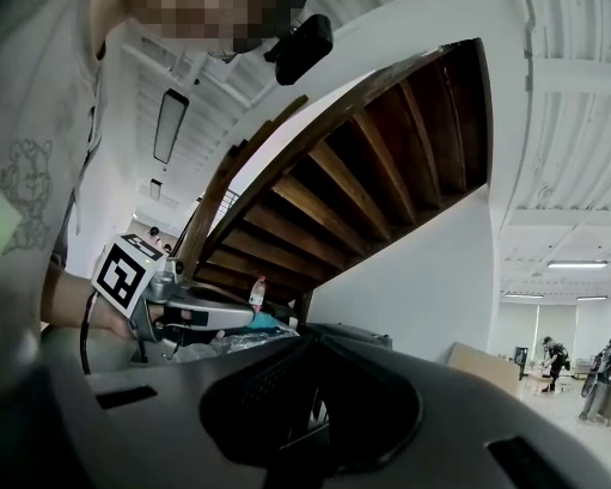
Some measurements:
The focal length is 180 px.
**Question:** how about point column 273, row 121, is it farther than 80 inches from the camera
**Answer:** No.

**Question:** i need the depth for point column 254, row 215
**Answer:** 116.1 centimetres.

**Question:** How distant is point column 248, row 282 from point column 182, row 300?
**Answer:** 171.6 centimetres.

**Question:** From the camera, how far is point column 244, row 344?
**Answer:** 60.6 centimetres.

